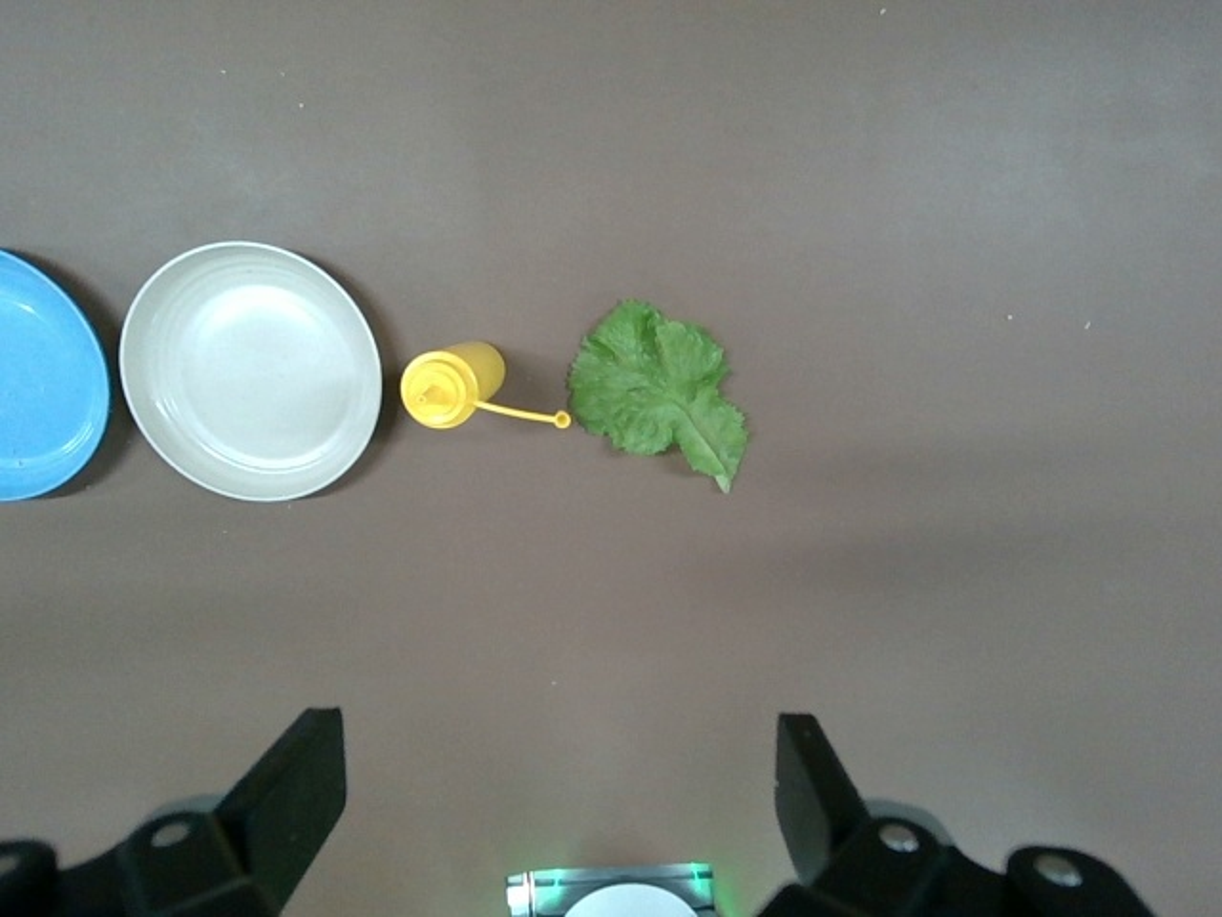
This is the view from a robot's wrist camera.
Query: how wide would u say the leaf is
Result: 14.4 cm
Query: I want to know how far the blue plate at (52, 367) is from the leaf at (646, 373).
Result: 45.6 cm
